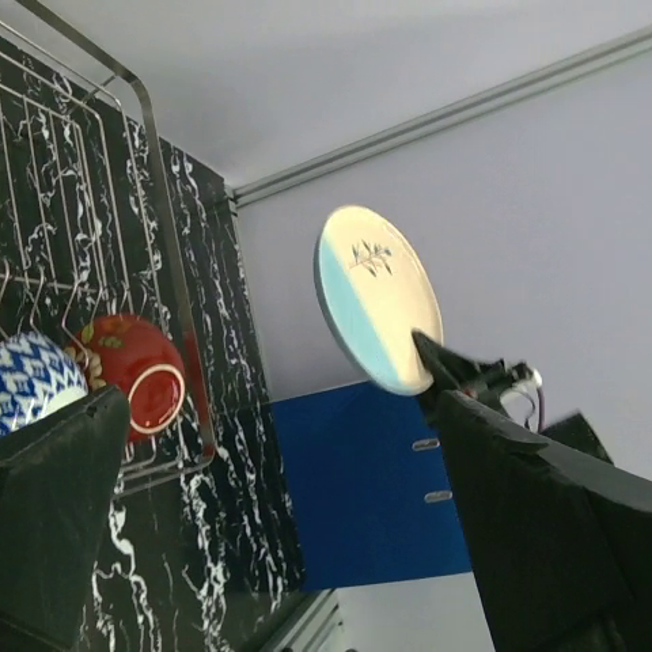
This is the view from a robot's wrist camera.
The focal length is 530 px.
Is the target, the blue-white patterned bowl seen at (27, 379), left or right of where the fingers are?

left

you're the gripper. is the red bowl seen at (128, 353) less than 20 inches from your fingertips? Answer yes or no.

yes

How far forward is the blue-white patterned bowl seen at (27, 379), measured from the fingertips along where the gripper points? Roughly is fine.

0.11 meters

